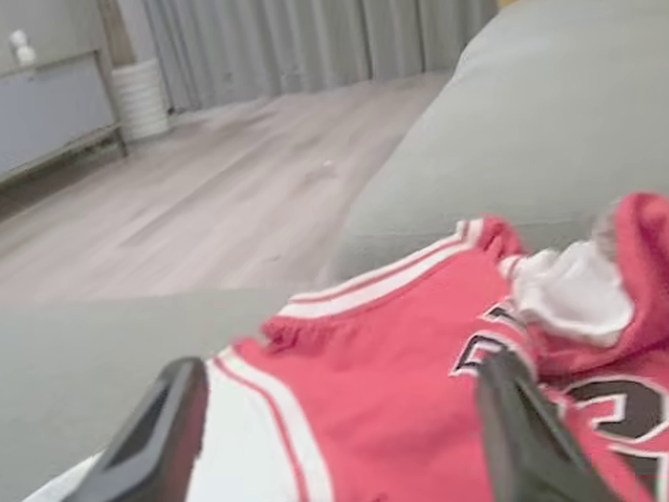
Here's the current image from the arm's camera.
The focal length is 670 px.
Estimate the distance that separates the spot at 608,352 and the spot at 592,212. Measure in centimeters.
35.6
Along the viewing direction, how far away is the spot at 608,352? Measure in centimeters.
27.6
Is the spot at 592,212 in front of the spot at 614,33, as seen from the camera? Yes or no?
yes
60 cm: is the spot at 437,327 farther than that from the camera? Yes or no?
no
